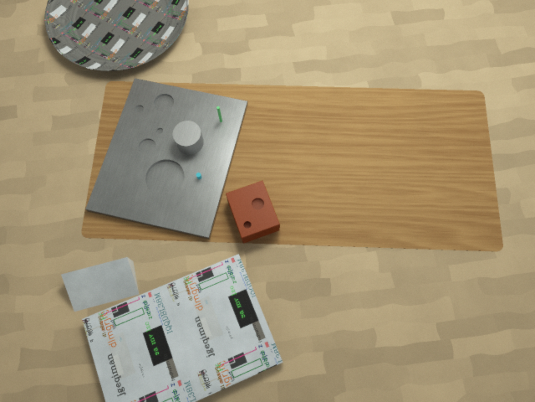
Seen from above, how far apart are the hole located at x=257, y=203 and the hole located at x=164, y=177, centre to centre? 0.138 meters.
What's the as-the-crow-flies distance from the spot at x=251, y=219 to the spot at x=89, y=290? 0.225 meters.
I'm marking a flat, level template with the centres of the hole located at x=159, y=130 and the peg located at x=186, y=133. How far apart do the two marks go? 0.049 meters.
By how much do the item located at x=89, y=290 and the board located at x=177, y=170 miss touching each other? 0.051 meters.
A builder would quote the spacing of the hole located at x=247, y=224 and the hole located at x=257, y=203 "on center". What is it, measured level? 0.031 meters.
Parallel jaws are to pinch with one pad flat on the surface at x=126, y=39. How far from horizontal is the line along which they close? 90 deg.
